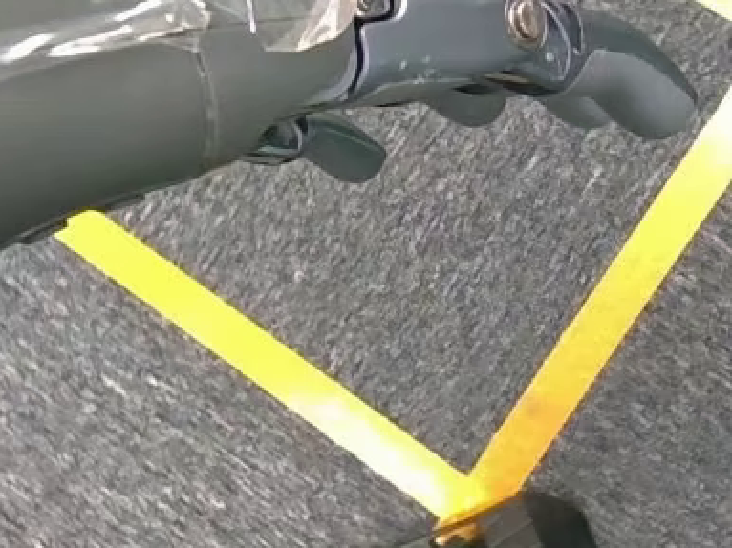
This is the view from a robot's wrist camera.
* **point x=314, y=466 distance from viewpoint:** 0.560 m
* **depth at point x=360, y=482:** 0.552 m
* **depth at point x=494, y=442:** 0.530 m
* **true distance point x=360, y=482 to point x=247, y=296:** 0.146 m
